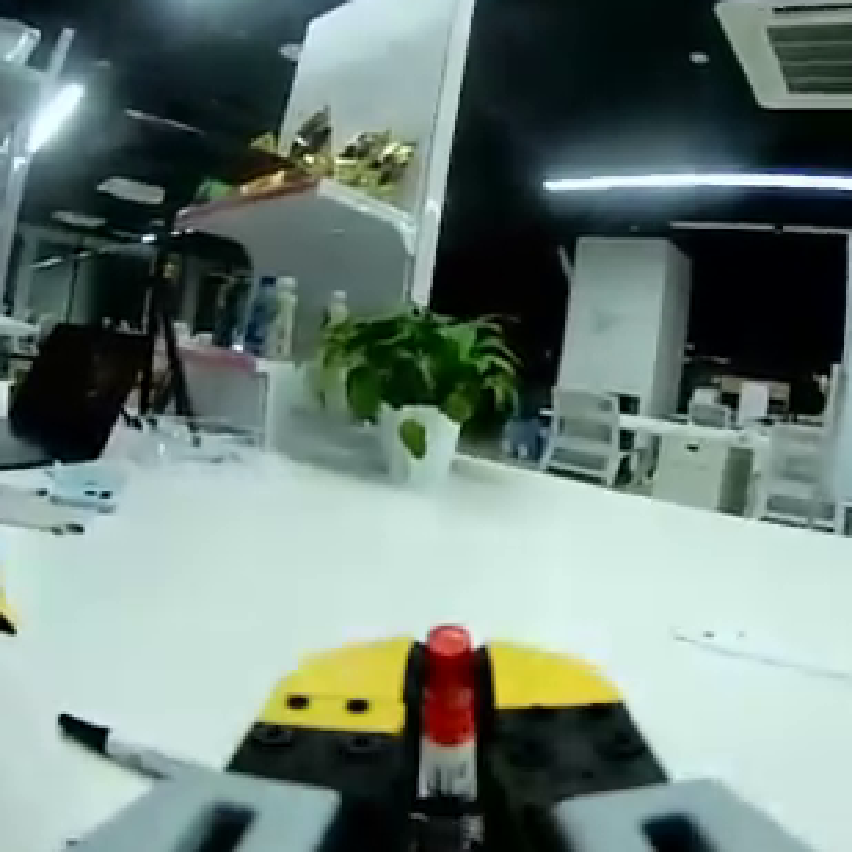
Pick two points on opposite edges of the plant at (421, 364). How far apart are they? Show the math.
True span: about 36.5 cm
Endpoints: (320, 361), (516, 367)
Apparent span = sqrt((516 - 320)^2 + (367 - 361)^2) = 196 px
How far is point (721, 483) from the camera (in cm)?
287.4
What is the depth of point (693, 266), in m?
5.67
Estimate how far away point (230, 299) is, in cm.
167.4
